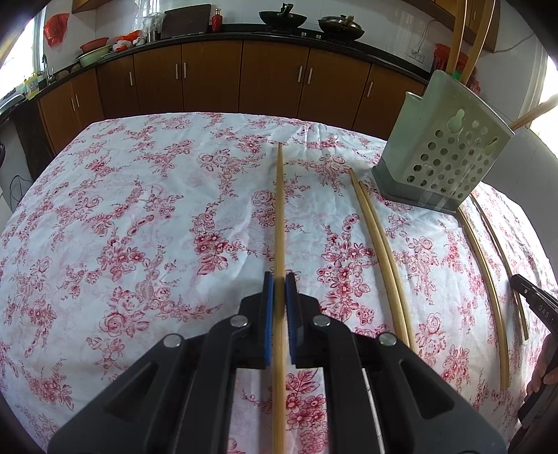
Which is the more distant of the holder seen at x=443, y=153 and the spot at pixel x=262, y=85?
spot at pixel x=262, y=85
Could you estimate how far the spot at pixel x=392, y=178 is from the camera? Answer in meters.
0.187
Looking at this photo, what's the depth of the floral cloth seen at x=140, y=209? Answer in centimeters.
14.8
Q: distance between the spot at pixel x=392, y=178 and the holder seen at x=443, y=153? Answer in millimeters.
61
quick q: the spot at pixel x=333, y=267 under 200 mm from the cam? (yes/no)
yes
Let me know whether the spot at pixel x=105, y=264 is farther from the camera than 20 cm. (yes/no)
no
